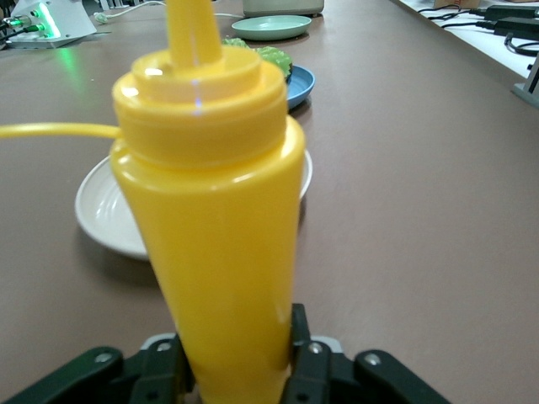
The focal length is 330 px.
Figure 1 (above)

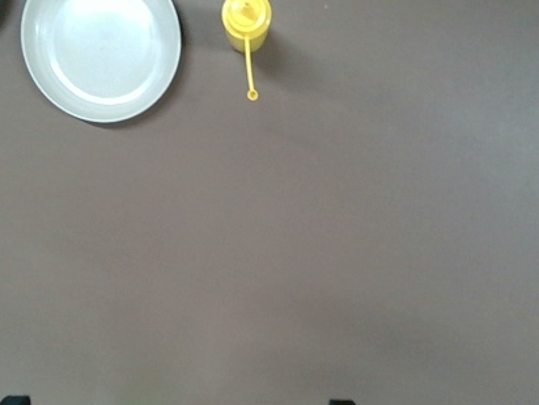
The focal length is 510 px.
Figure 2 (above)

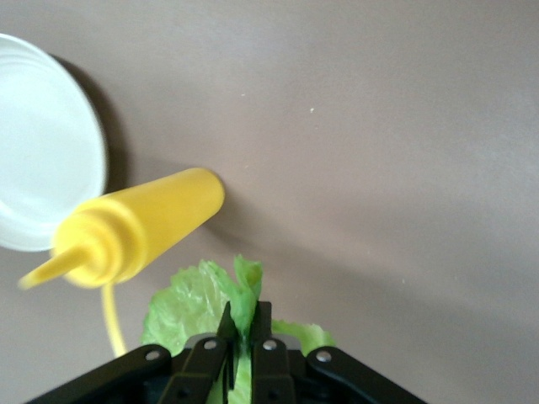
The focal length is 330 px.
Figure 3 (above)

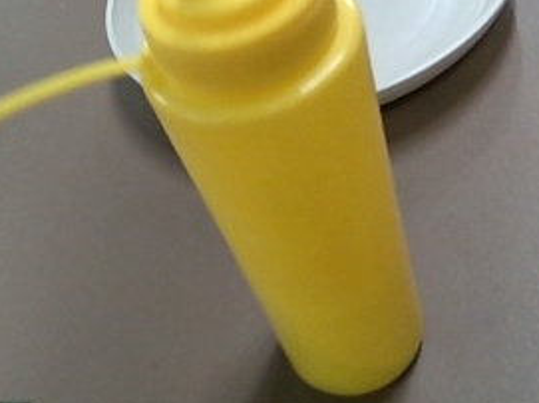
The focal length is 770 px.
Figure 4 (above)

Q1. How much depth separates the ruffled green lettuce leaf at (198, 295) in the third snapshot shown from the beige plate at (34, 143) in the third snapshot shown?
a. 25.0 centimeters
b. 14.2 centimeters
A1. b.

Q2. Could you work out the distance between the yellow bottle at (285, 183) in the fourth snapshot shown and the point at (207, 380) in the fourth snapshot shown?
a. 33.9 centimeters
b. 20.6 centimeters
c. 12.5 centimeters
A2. c.

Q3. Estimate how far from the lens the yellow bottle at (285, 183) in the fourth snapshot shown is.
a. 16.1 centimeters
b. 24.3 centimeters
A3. a.

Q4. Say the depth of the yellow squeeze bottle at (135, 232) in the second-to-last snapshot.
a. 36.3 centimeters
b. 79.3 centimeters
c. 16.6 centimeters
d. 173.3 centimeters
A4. c.

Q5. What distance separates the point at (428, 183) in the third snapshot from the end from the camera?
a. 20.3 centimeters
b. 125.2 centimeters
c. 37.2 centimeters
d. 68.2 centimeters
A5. d.

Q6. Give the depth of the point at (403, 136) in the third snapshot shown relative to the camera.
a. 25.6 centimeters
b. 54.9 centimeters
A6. a.

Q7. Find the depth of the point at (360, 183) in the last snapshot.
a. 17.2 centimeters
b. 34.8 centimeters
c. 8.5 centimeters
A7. a.

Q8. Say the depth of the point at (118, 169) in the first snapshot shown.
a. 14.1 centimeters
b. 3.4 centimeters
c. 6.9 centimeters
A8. c.

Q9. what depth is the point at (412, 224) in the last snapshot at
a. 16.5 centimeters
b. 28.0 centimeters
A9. b.

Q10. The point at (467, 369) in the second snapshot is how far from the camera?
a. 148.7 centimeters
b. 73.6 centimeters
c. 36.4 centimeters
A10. b.

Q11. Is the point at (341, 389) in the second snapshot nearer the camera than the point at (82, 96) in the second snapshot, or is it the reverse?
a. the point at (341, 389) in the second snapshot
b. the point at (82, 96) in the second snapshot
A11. b.

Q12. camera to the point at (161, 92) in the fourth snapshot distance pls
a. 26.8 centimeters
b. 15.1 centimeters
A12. b.

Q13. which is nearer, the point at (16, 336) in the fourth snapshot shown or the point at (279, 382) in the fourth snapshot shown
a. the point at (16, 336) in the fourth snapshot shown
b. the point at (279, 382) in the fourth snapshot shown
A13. b.

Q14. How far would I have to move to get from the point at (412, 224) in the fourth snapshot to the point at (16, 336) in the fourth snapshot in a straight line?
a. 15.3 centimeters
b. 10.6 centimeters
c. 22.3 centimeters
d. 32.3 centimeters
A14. a.

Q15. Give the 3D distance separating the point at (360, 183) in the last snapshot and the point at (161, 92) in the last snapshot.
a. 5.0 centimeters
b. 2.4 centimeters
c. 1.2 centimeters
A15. a.

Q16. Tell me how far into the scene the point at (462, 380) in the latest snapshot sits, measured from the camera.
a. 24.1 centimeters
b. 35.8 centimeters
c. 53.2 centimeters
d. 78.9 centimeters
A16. a.

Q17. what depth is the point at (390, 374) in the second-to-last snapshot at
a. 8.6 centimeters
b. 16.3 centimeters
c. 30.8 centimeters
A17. c.

